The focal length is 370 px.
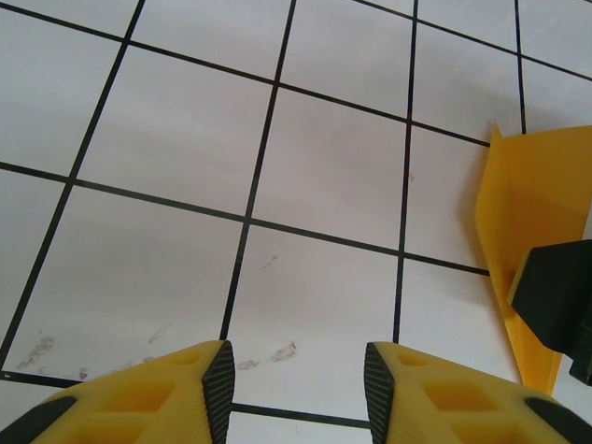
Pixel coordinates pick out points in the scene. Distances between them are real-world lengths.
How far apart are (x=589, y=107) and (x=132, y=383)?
0.40 metres

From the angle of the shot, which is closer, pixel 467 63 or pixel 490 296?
pixel 490 296

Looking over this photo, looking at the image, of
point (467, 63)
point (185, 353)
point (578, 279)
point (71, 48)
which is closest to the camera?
point (185, 353)

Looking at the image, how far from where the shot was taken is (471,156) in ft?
0.89

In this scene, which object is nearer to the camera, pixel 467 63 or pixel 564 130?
pixel 564 130

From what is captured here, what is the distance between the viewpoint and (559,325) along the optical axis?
18.6 cm

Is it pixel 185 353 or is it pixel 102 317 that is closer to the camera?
pixel 185 353

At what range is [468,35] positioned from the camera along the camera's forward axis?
310 mm

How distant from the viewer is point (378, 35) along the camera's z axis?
287 millimetres

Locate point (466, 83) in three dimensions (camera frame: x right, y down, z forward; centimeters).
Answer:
(13.6, -11.0, 29.3)

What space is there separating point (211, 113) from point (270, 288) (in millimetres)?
116

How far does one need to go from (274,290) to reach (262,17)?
7.68 inches

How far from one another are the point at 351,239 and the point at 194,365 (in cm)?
16.5

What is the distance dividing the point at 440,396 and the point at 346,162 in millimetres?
191

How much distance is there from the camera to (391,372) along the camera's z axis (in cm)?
7.4

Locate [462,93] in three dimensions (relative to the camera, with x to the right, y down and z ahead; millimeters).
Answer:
(131, -101, 289)

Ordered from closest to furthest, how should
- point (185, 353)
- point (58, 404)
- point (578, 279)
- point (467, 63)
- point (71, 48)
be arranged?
point (58, 404) < point (185, 353) < point (578, 279) < point (71, 48) < point (467, 63)

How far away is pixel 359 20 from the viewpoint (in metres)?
0.29

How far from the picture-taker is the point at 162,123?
0.22 meters

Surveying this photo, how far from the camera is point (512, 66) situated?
1.022ft

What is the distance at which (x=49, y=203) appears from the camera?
196 mm

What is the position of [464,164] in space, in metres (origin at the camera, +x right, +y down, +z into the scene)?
(0.123, -0.041, 0.268)

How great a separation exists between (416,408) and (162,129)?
210 mm
